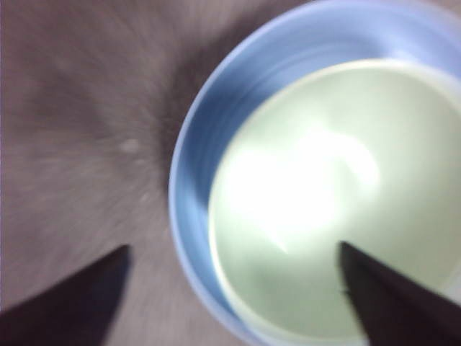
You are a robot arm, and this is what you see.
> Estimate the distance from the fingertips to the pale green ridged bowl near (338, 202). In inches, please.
About 3.9 inches.
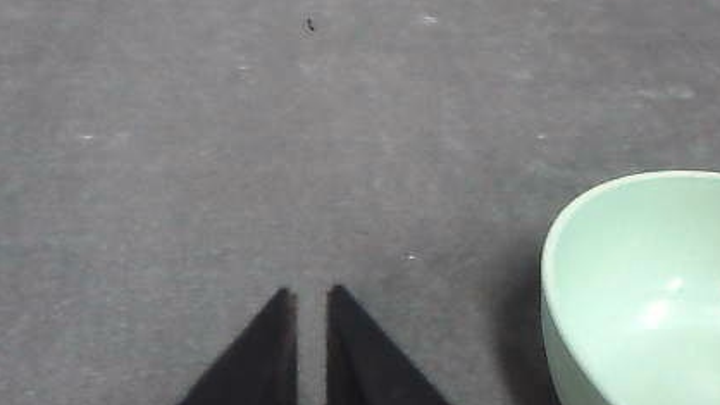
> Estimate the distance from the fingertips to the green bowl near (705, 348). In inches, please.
About 8.1 inches.
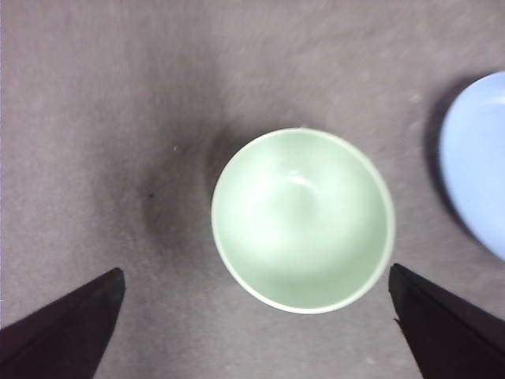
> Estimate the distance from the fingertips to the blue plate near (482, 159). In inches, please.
About 12.5 inches.
